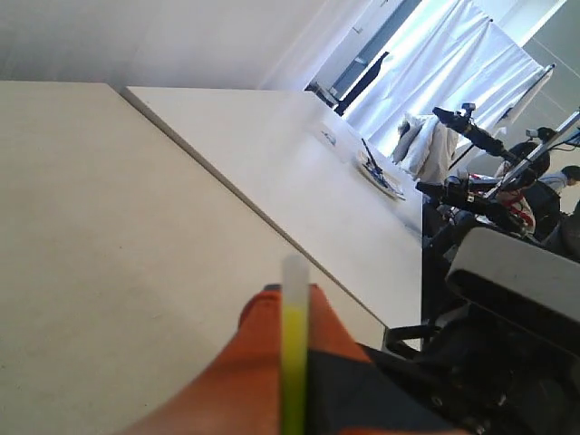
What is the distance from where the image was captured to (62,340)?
395 millimetres

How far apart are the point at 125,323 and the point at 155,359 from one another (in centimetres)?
4.7

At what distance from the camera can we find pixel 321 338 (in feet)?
0.288

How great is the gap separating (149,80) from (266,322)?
1.026 metres

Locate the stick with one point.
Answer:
[294, 354]

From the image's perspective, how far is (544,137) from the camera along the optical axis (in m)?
1.526

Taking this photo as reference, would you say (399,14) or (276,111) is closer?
(276,111)

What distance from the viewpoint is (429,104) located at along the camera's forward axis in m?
3.339

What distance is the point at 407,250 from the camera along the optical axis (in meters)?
1.232

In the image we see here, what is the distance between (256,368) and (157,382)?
0.394 metres

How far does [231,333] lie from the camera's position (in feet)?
1.761

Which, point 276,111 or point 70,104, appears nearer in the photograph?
point 70,104

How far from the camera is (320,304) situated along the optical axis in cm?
10.3

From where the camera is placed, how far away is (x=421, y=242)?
140.1 centimetres

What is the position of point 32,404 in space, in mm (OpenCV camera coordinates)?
(-194, 157, 340)

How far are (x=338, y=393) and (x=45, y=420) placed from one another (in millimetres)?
357

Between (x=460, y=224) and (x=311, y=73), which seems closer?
(x=460, y=224)

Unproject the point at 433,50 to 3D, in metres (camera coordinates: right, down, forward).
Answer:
(1.068, -1.083, 3.314)
